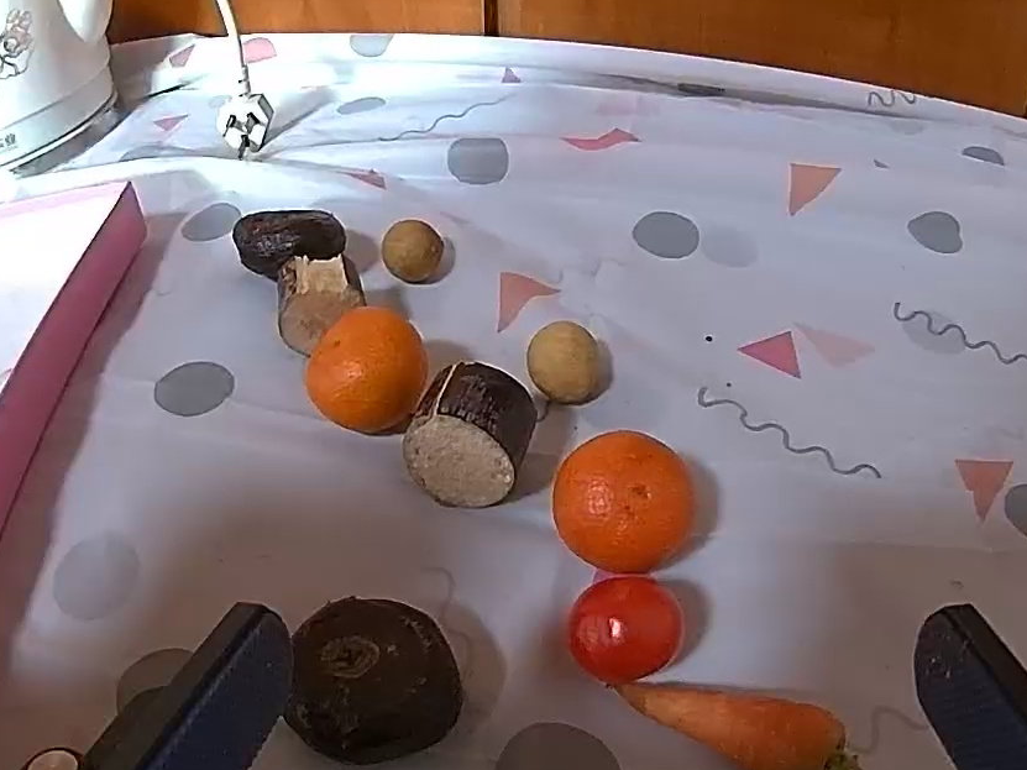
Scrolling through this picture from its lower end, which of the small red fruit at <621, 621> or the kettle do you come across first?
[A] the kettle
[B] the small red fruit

[B]

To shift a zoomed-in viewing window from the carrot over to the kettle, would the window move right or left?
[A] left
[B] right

[A]

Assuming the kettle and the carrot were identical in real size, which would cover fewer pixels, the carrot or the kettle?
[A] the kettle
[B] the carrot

[A]

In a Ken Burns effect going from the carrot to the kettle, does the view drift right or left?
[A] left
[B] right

[A]

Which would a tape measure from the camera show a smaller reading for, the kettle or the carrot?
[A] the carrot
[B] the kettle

[A]

